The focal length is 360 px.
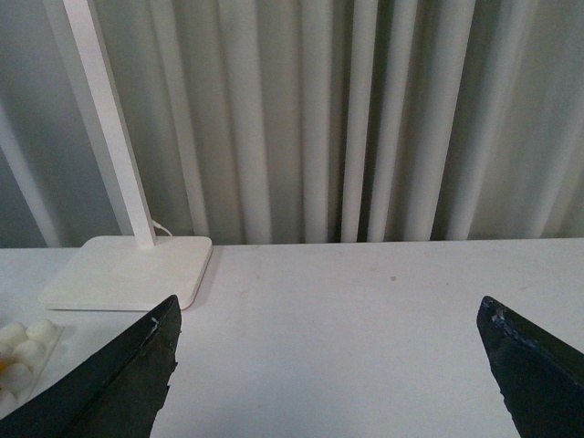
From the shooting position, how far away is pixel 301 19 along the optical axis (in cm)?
48.2

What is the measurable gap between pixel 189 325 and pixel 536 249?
22.36 inches

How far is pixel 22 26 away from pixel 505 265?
792 millimetres

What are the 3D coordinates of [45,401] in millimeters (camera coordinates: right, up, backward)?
(-43, -31, -63)

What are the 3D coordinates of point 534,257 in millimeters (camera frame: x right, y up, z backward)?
(396, -56, -590)

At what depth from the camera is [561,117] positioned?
1.806ft

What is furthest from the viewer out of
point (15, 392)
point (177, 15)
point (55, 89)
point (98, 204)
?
point (98, 204)

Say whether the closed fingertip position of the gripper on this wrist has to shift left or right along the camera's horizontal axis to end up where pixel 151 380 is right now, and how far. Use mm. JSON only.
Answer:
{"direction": "left", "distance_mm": 40}

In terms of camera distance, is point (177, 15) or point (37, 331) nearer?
point (37, 331)

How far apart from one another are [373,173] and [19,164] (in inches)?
22.60

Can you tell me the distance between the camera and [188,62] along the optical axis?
20.10 inches

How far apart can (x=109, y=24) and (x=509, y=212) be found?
2.365 feet

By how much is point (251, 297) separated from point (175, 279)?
0.353 ft

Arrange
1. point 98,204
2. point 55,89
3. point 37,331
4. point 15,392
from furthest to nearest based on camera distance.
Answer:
point 98,204 > point 55,89 > point 37,331 > point 15,392

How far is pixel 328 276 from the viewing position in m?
0.56

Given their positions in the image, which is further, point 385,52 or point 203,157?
point 203,157

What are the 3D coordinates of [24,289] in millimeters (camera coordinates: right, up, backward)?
(-390, -97, -524)

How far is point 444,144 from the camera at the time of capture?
21.43 inches

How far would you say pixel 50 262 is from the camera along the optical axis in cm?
58.4

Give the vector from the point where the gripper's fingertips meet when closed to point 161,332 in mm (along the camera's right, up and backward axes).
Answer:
(-39, -3, 15)

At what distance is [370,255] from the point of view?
0.60 meters

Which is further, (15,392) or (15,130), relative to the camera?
(15,130)

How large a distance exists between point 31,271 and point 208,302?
30.2cm

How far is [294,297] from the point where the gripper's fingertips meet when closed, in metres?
0.42

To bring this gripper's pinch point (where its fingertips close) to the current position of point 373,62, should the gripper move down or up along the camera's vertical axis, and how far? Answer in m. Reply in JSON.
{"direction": "up", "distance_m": 0.244}

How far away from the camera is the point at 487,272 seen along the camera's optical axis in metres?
0.56

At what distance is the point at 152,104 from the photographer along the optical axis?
55.4 centimetres
